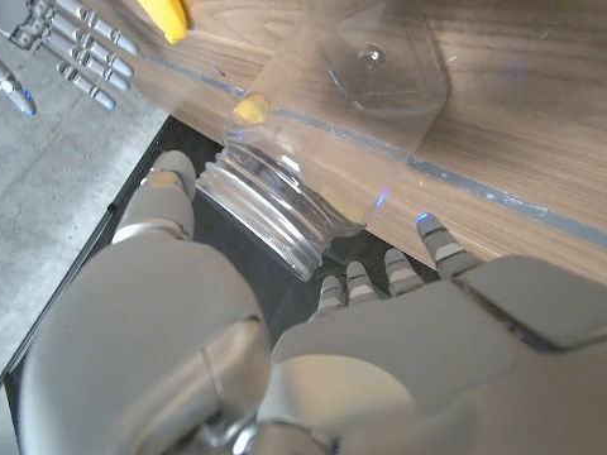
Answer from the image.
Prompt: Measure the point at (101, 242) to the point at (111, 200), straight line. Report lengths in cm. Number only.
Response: 12.3

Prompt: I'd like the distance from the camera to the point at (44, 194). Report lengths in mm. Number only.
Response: 771

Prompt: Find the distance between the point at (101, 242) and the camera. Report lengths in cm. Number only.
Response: 84.8

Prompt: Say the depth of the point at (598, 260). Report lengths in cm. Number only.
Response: 23.1

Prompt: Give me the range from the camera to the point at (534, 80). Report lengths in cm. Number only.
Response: 15.2

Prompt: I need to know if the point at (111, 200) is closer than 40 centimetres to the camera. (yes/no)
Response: no

